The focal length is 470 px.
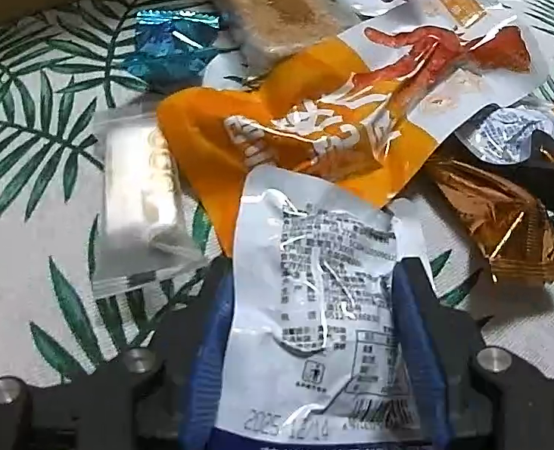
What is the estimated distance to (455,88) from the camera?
0.541 feet

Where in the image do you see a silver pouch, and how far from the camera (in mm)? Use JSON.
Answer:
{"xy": [324, 300], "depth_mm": 117}

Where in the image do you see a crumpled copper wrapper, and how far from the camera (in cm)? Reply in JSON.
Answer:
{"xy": [505, 215], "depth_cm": 13.7}

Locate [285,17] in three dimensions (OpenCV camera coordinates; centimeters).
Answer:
(0.3, -8.5, 17.8)

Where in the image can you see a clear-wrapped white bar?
(138, 195)

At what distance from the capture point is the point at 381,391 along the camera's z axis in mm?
111

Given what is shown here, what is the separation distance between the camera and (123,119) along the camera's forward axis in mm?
145

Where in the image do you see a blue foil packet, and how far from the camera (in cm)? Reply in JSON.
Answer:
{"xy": [172, 45], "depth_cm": 15.4}

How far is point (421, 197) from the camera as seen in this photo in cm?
15.7

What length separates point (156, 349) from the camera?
0.09m

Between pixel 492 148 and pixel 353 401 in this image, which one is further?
pixel 492 148

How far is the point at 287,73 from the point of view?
0.501 feet

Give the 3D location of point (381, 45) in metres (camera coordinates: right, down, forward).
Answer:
(0.039, -0.068, 0.163)

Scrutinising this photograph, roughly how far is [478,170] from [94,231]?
0.13 meters

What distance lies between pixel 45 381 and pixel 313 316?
2.98 inches

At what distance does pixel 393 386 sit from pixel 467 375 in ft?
0.12

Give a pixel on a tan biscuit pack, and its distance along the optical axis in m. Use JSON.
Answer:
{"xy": [275, 4], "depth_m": 0.183}

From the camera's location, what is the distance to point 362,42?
0.16 metres

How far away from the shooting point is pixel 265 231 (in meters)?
0.12

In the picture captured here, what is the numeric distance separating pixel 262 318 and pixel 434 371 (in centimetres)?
4.5

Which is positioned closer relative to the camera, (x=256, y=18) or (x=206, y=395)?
(x=206, y=395)
